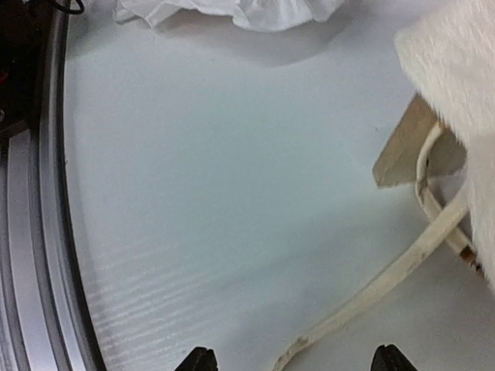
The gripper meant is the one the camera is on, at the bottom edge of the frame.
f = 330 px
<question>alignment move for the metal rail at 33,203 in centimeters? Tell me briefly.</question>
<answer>Go 16.9 cm left and 0.8 cm up.</answer>
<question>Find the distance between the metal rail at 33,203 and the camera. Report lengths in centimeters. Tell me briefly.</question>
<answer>16.8 cm, roughly.</answer>
